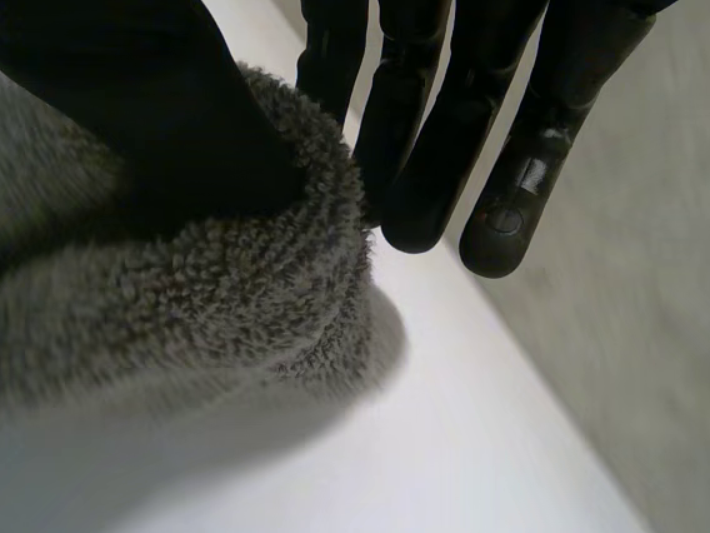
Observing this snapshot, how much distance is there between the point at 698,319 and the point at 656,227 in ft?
0.37

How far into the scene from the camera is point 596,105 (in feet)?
1.94

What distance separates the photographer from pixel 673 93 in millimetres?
557

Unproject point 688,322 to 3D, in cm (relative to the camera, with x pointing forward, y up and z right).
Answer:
(56.0, -6.3, 37.4)

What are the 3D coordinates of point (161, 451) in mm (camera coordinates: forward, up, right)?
(325, -124, -129)

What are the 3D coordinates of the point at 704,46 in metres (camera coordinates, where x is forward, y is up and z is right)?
(0.542, 0.239, 0.381)

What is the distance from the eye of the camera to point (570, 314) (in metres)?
0.62

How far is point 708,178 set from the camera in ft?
1.79

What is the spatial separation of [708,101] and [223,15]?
0.59 metres

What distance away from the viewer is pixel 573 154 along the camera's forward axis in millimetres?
606

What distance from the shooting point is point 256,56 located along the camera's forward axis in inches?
25.61

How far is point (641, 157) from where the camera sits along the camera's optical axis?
573 mm

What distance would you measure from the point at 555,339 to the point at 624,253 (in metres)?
0.13

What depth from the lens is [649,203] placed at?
572 mm

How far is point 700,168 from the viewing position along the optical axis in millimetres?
549

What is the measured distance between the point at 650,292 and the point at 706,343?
0.08 meters

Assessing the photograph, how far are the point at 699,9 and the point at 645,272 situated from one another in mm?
292

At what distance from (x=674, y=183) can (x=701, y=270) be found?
10.2 centimetres
